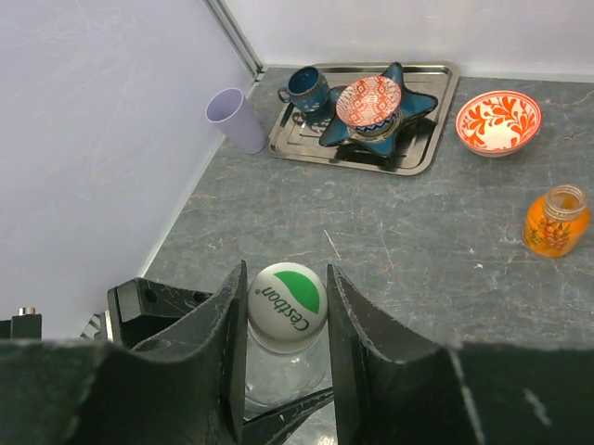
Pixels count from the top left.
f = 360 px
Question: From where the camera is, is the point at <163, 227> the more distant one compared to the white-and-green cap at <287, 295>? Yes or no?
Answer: Yes

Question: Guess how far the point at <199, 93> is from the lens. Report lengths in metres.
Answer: 0.860m

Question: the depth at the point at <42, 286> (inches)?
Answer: 26.6in

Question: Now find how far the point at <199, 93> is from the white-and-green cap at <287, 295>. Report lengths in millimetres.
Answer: 845mm

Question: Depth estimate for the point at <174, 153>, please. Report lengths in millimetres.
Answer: 846mm

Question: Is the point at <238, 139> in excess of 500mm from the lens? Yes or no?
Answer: Yes

